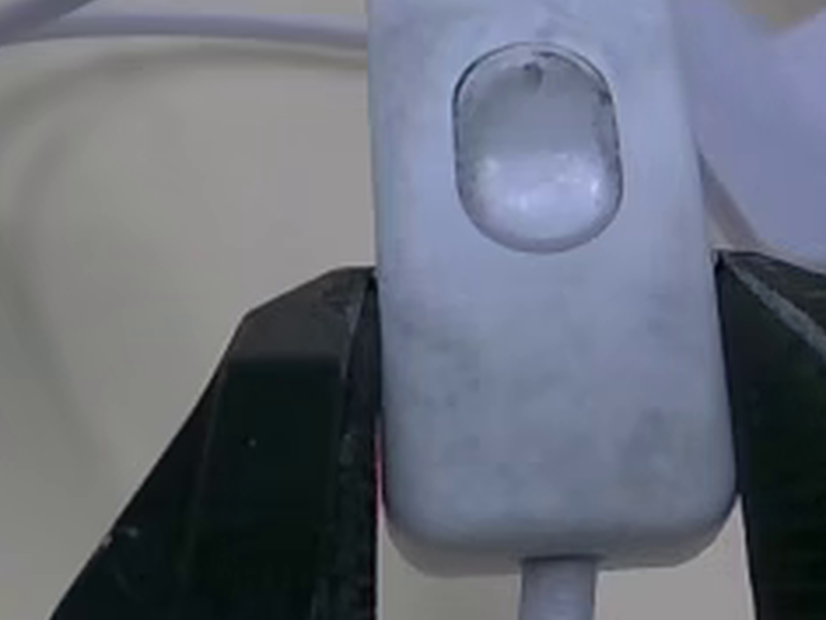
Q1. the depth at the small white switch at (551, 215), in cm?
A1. 9.5 cm

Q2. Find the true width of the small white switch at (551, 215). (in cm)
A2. 1.1 cm

